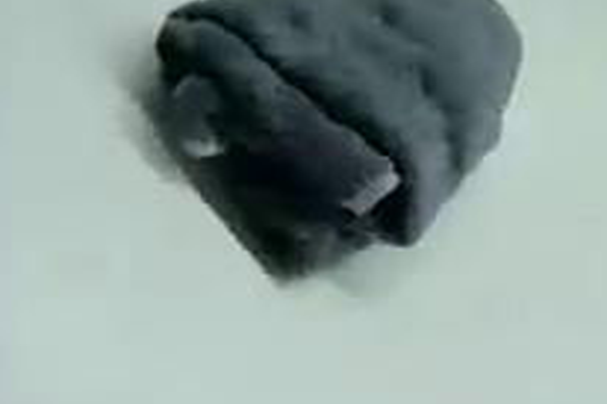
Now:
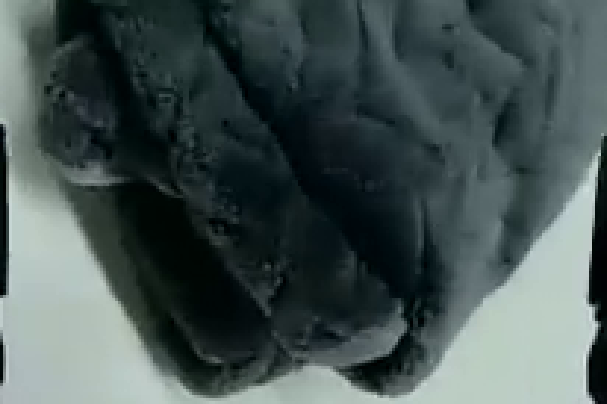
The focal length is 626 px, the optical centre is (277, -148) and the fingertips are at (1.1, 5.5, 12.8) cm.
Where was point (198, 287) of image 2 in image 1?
[278, 189]
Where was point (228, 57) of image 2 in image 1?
[273, 63]
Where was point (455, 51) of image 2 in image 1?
[382, 45]
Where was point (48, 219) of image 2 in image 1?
[176, 186]
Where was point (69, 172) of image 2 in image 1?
[195, 150]
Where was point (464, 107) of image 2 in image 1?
[398, 73]
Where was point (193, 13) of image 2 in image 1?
[248, 47]
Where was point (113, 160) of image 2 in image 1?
[220, 137]
